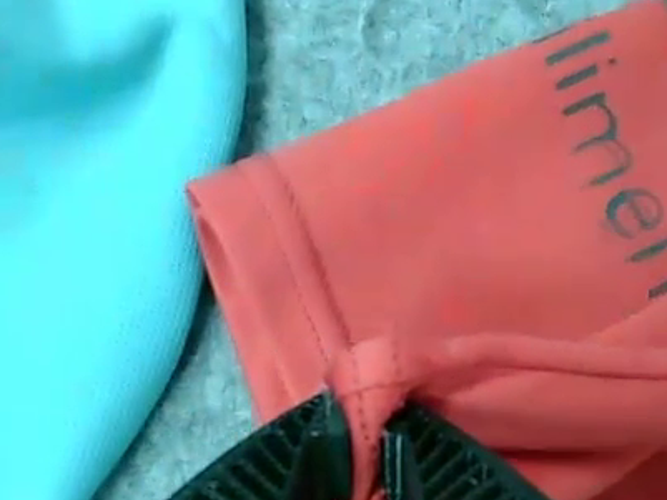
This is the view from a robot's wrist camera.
1. Between the turquoise shirt at <30, 183> and the red shirt at <578, 301>, which is at greater depth?
It's the turquoise shirt.
2. What's the range from the camera to the spot at pixel <639, 32>?
Depth: 17.7 centimetres.
3. Give the depth of the spot at pixel <584, 108> relative to the camera.
Somewhere near 17.1 centimetres.
4. How far away from the viewer does the spot at pixel <373, 161> sit?
Its depth is about 17.2 centimetres.
5. Now find how far the turquoise shirt at <30, 183> is from the spot at pixel <596, 258>.
Straight line: 13.5 centimetres.
6. Next, the distance between the red shirt at <578, 301> and the spot at pixel <639, 32>.
6.7 centimetres
7. Compute the depth of the spot at pixel <438, 72> in camera coordinates.
Depth: 19.3 centimetres.
8. Estimate how far from the lens the spot at pixel <306, 10> is.
I'd estimate 19.8 centimetres.
